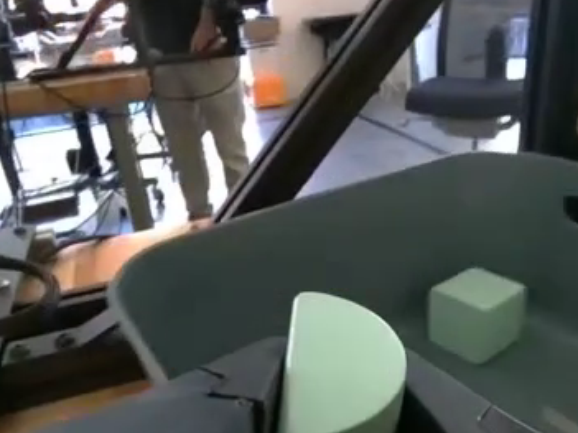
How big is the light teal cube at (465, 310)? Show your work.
True size ≈ 4.5 cm
Opposite edges: (428, 296), (520, 332)
Apparent size = √((520 − 428)² + (332 − 296)²) = 99 px
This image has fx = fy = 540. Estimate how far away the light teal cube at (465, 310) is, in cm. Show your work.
Depth = focal length × true size ÷ apparent size = 540 × 4.5 ÷ 99 = 24.5 cm
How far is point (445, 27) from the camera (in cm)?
244.3
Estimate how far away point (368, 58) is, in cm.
22.6
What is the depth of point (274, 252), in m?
0.23
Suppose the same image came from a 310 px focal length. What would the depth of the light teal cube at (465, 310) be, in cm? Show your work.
Depth = focal length × true size ÷ apparent size = 310 × 4.5 ÷ 99 = 14.1 cm
